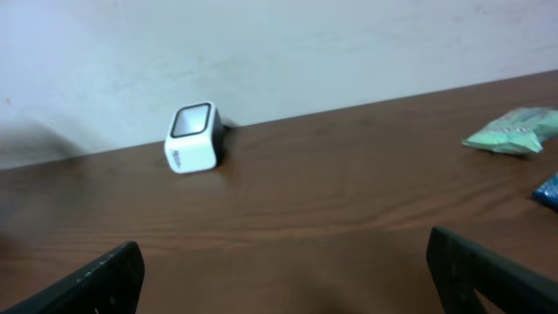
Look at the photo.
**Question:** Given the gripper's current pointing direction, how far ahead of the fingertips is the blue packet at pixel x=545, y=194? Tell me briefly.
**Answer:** 165 mm.

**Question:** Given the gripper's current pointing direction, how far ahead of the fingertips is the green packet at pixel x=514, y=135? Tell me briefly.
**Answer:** 248 mm.

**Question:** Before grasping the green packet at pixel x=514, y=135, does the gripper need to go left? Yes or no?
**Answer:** No.

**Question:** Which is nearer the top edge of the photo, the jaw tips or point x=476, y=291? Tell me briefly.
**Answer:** The jaw tips are nearer the top of the photo than point x=476, y=291.

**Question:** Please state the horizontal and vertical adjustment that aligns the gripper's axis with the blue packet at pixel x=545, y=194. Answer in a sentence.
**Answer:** Move 263 mm right and 78 mm down.

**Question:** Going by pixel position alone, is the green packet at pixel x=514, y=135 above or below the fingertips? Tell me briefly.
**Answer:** In the photo, the green packet at pixel x=514, y=135 is above the fingertips.

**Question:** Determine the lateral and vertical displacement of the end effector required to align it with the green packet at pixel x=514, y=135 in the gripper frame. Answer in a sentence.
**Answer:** You'd move 286 mm right and 47 mm down.

